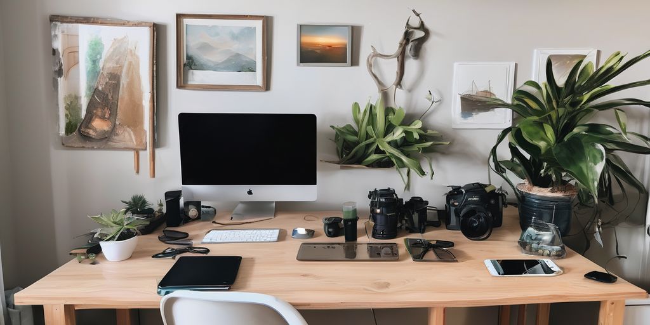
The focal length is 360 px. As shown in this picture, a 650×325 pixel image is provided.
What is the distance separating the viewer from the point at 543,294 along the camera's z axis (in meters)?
1.07

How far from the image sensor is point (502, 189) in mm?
1907

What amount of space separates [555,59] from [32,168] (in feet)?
8.72

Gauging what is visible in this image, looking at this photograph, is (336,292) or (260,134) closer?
(336,292)

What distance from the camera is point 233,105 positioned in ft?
5.91

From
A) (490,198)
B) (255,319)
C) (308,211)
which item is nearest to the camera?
(255,319)

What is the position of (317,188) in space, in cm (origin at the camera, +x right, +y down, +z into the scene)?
(-4, 12, 174)

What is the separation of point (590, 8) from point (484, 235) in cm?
132

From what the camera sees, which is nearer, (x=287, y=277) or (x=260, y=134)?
(x=287, y=277)

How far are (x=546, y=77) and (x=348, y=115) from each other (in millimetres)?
882

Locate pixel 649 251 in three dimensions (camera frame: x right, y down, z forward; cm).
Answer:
(153, 42, 170)

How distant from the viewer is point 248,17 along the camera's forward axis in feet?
5.71

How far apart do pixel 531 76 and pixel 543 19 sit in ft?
0.94

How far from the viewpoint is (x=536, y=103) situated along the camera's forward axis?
1.64m

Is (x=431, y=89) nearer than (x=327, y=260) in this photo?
No

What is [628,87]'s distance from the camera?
1438 mm

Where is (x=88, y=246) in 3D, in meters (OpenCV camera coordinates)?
(-0.88, 0.31, 1.35)

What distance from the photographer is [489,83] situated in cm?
183

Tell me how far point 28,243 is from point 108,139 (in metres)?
0.66

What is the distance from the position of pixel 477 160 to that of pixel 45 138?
7.08ft

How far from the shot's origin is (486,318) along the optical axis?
6.31 feet

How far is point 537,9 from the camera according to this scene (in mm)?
1815

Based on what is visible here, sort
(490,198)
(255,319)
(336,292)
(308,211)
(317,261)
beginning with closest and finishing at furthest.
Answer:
1. (255,319)
2. (336,292)
3. (317,261)
4. (490,198)
5. (308,211)
